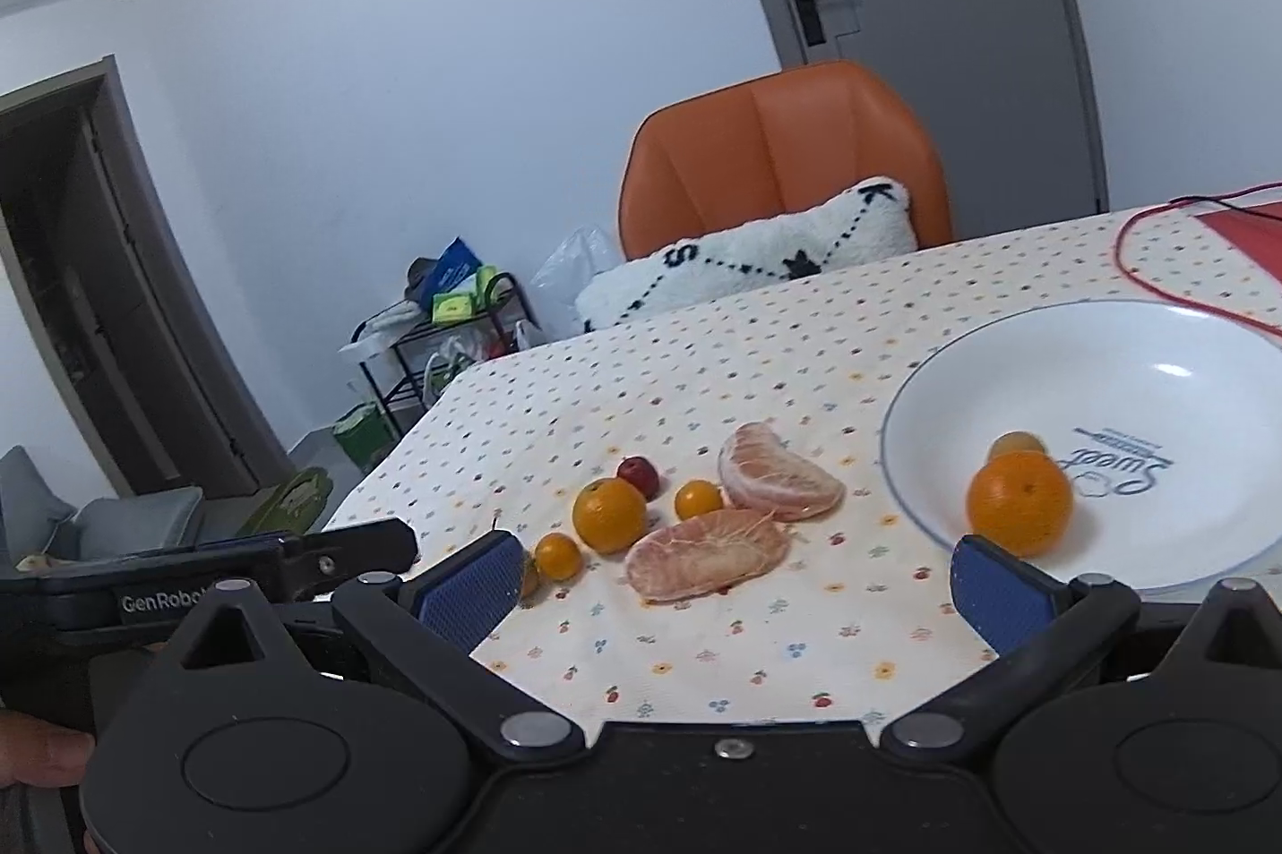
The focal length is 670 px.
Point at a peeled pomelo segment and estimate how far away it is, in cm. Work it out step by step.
Location: (707, 552)
Edge pixels: (628, 578), (780, 528)
Size in pixels = sqrt((780 - 628)^2 + (578 - 528)^2) = 160 px
True size ≈ 7.5 cm
Distance from the camera = focal length * true size / size in pixels = 670 * 7.5 / 160 = 31.4 cm
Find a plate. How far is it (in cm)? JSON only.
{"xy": [1190, 439], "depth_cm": 26.5}
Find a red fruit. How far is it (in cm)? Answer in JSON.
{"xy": [637, 472], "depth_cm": 37.3}
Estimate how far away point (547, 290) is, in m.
1.867
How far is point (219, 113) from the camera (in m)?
1.892
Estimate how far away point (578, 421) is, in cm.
48.6
